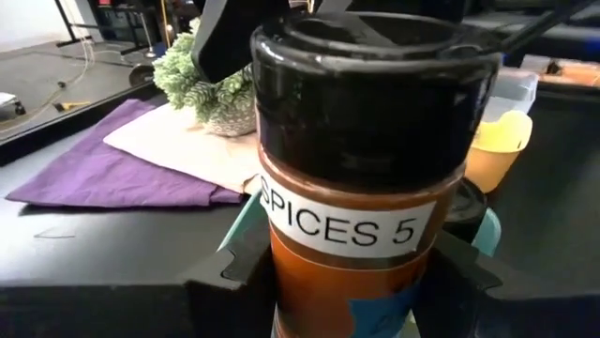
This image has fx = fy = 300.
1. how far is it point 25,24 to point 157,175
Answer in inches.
203.4 in
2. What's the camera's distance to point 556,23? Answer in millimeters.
413 mm
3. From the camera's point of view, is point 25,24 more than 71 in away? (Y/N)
Y
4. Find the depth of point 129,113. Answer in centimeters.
45.0 cm
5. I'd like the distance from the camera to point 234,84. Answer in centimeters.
32.0 cm
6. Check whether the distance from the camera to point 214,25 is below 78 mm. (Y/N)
N
